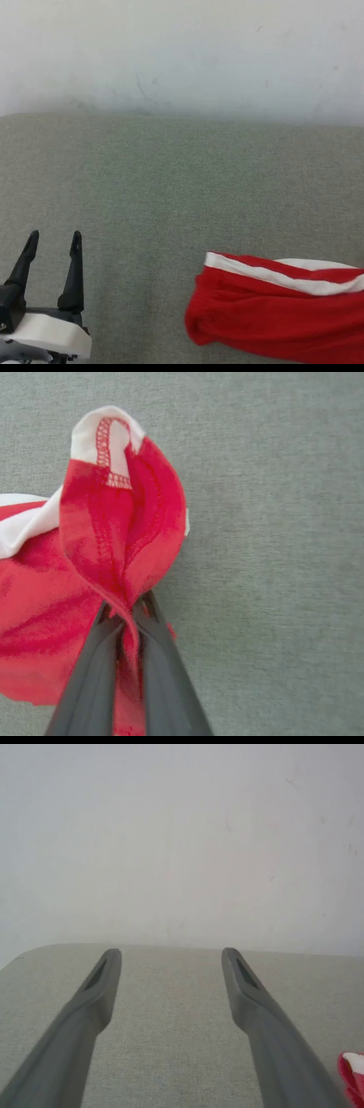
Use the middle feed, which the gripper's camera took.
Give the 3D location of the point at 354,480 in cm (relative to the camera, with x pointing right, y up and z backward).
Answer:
(9.7, 4.2, -16.1)

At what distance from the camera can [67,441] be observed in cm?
17.3

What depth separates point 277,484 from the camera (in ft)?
0.532

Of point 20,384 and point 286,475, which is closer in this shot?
point 286,475

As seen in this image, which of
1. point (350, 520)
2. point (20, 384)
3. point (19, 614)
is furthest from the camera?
point (20, 384)

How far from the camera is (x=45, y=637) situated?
14.1 cm

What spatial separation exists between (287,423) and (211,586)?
0.371 ft

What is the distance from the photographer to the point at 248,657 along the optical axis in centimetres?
15.1

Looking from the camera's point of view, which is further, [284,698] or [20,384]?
[20,384]

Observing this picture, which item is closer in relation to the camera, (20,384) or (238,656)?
(238,656)

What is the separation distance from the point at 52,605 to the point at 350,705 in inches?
6.74

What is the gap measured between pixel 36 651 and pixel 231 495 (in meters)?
0.155

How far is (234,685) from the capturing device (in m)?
0.150

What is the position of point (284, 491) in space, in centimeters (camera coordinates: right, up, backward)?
(5.9, 3.7, -16.1)

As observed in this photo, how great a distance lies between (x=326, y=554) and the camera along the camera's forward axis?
0.155 metres

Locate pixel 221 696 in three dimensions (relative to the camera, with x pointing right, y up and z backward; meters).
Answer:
(0.022, -0.082, -0.150)

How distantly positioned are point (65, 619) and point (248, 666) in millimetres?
109

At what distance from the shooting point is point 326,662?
14.9 cm

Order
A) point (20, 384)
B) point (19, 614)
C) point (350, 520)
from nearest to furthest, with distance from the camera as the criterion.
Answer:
point (19, 614)
point (350, 520)
point (20, 384)

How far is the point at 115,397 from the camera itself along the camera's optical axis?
180 mm

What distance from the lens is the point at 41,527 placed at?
138mm

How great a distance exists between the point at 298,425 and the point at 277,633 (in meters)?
0.127
